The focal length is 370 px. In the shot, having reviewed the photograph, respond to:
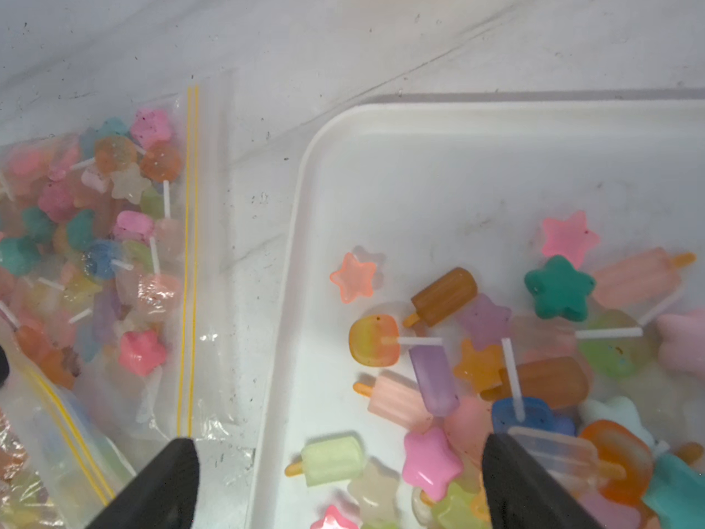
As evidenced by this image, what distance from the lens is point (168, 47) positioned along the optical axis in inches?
8.92

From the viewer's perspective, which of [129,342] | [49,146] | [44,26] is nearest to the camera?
[129,342]

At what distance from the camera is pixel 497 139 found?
0.169 m

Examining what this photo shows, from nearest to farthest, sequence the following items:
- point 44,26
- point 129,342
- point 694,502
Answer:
1. point 694,502
2. point 129,342
3. point 44,26

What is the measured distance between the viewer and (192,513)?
0.097 m

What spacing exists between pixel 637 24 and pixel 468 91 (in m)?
0.073

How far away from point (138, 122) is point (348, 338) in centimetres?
17.1

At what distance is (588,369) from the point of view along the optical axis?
14.7 centimetres

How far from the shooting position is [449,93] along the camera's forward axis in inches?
7.06

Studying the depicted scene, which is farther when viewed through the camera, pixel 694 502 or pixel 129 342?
pixel 129 342

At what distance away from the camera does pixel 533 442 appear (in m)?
0.134

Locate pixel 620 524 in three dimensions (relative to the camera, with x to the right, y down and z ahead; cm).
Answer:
(8.6, 7.8, 12.8)

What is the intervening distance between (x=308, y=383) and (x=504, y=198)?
12.0cm

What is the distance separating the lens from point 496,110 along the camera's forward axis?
16.9 centimetres

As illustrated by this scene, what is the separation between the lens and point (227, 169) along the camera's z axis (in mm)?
206

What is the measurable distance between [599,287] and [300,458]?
145 millimetres

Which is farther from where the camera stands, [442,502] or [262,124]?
[262,124]

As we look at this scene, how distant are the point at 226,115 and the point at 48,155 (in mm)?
114

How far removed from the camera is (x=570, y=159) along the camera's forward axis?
0.161m

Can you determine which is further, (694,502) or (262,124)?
(262,124)

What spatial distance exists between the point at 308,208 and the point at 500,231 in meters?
0.091

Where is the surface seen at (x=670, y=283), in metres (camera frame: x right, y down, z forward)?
(0.121, 0.006, 0.148)

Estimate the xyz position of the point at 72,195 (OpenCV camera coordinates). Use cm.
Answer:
(-16.6, -3.8, 20.9)
